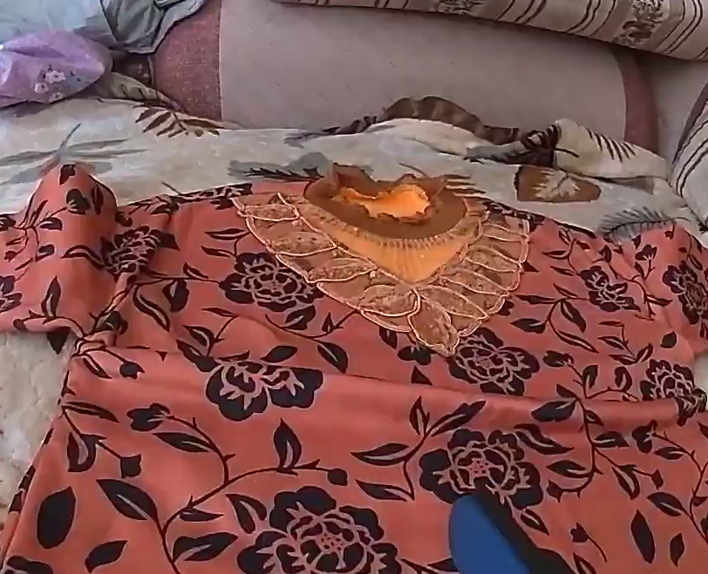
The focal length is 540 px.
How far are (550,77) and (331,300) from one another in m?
0.548

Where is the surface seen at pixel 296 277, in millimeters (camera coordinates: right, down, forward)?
(-42, -7, 399)

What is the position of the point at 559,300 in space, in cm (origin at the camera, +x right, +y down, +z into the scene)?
(17.9, 0.8, 43.9)

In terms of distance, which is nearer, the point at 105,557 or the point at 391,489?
the point at 105,557

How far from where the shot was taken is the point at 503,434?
11.96 inches

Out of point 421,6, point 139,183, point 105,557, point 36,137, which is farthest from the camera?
point 421,6

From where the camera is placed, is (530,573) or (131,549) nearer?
(530,573)

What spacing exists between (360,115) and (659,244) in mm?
407

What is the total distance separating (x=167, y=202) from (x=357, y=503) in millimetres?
310

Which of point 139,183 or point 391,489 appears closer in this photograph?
point 391,489

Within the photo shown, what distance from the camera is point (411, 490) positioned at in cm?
26.2

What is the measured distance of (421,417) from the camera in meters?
0.296

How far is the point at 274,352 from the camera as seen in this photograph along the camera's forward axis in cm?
32.9

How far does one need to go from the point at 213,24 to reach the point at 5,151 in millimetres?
315

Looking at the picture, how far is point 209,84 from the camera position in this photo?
25.74 inches

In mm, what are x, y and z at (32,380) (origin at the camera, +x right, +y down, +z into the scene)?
(-194, 56, 280)

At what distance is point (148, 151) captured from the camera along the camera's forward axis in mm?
551

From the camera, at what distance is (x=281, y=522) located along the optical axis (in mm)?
235

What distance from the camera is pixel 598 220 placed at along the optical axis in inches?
23.15

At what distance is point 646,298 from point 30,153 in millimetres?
653

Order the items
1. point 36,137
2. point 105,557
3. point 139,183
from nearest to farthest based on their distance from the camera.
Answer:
point 105,557, point 139,183, point 36,137

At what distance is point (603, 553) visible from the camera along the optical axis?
246mm

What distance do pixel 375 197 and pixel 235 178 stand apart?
141 millimetres
